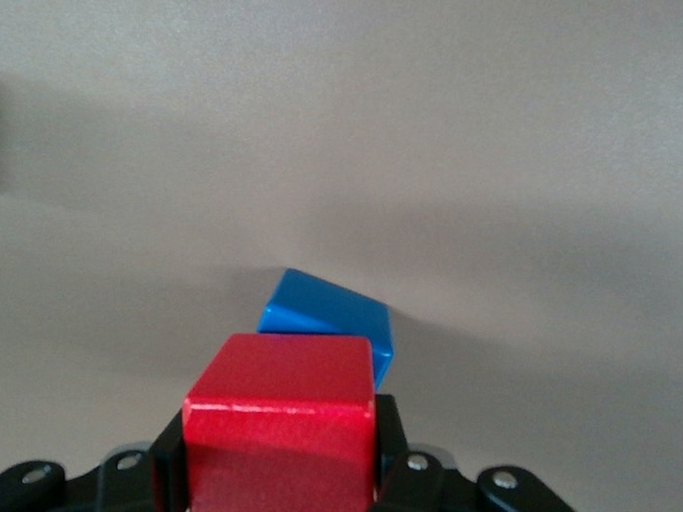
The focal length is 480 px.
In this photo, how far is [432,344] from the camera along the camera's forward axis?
0.214 m

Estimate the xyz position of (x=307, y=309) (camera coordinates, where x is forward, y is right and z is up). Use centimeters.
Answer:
(17.6, -1.3, -2.0)

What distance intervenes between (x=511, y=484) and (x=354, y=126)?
13.7cm

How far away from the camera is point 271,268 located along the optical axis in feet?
0.686

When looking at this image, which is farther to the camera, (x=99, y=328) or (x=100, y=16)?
(x=99, y=328)

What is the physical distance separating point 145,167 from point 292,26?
0.085 m

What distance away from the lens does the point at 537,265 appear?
20.2 centimetres

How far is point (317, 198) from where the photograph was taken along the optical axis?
0.200m

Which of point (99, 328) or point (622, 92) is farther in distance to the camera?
point (99, 328)

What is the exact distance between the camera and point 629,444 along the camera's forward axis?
0.220 meters

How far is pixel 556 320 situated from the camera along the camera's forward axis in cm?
20.7

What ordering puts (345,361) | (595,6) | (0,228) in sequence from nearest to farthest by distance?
(345,361), (595,6), (0,228)

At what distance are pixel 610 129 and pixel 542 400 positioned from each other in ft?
0.389

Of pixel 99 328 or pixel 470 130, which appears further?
pixel 99 328

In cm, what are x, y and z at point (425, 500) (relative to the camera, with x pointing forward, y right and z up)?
(10.1, 1.7, -5.1)

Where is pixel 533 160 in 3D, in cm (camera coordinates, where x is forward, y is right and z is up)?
(19.2, 7.6, 3.8)

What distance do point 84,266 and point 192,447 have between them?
128 mm

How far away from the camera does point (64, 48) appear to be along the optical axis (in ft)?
0.626

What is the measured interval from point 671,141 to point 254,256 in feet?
0.567

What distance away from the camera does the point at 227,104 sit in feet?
0.633

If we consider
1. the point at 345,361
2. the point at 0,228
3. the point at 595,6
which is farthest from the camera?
the point at 0,228

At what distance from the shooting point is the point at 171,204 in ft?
0.671

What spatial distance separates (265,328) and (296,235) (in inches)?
1.92
